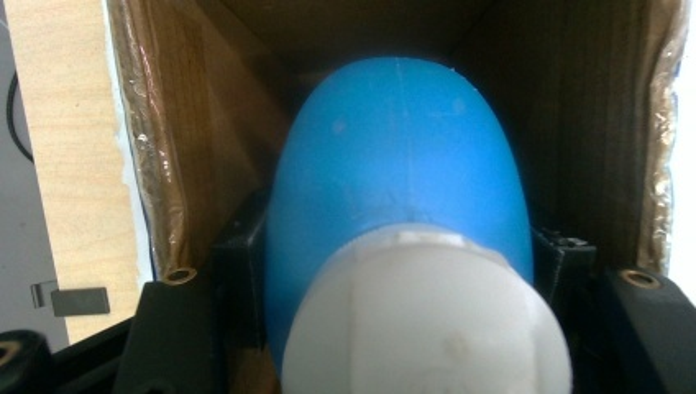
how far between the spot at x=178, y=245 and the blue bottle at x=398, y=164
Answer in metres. About 0.05 metres apart.
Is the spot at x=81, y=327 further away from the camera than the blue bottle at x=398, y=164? yes
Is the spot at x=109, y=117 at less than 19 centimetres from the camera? no
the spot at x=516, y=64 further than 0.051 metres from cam yes
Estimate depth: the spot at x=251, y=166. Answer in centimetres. I'd say 11 centimetres.
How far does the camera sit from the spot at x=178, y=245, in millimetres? 67 millimetres or so.
